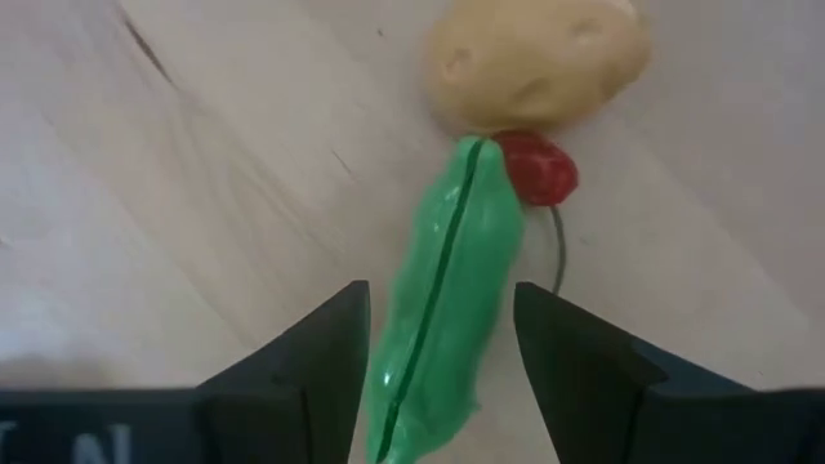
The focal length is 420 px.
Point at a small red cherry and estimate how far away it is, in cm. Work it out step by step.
Pixel: (543, 172)
Edge pixels: (525, 131), (556, 203)
Span in the image = √((556 - 525)² + (203 - 131)²) = 78 px
Physical span ≈ 2.3 cm
Distance = focal length · physical span / span in the image = 420 · 2.3 / 78 = 12.4 cm
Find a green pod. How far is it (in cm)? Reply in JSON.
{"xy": [468, 231], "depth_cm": 10.8}
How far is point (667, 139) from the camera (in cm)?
13.2
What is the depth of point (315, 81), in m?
0.145
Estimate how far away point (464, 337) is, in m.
0.114
